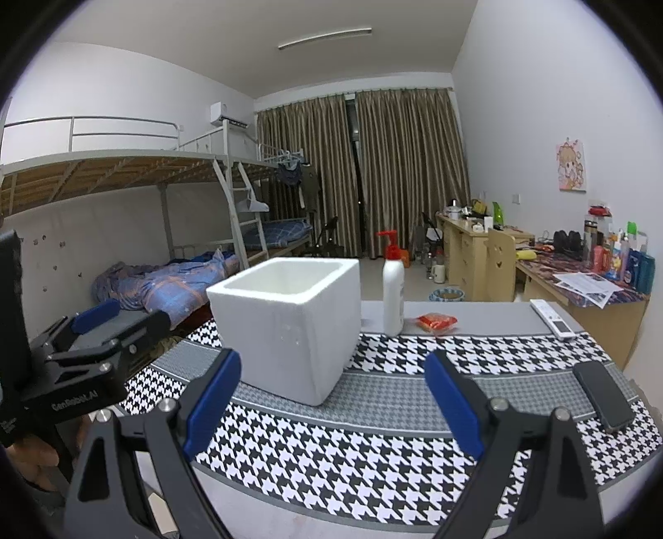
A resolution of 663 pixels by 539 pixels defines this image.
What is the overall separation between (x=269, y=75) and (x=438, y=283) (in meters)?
3.880

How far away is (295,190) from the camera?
12.956 ft

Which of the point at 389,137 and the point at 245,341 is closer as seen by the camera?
the point at 245,341

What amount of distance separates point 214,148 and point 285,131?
134.4cm

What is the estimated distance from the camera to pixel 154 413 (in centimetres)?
6.2

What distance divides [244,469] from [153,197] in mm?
2808

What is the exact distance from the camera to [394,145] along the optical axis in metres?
3.361

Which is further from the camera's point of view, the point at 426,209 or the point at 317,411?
the point at 426,209

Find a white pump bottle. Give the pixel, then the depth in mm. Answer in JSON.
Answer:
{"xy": [393, 290], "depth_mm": 447}

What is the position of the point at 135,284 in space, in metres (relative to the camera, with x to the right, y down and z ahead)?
(-1.414, 0.017, 1.423)

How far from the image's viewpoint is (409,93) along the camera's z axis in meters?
3.002

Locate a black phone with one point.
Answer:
[604, 396]

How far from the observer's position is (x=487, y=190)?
2489mm

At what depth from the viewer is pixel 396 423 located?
277 mm

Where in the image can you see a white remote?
(553, 319)

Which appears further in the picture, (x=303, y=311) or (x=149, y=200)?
(x=149, y=200)

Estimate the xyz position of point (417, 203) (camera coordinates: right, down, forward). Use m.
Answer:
(1.304, -1.199, 3.586)

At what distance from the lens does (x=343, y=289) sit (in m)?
0.357

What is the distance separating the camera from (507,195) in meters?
1.939

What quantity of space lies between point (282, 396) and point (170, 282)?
138.1 cm
